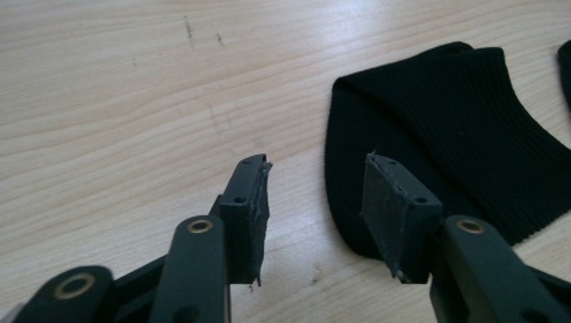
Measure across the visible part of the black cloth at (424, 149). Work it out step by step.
Real span ≈ 13.4 cm
Opposite edges: (324, 159), (551, 137)
Span in pixels = √((551 - 324)² + (159 - 137)²) = 228 px
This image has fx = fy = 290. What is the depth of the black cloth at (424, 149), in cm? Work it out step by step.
Distance = focal length × real span / span in pixels = 290 × 13.4 / 228 = 17.0 cm
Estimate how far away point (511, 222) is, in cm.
14.5
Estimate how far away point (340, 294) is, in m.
0.131
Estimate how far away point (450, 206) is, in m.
0.152
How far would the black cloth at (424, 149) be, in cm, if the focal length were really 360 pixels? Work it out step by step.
Distance = focal length × real span / span in pixels = 360 × 13.4 / 228 = 21.2 cm
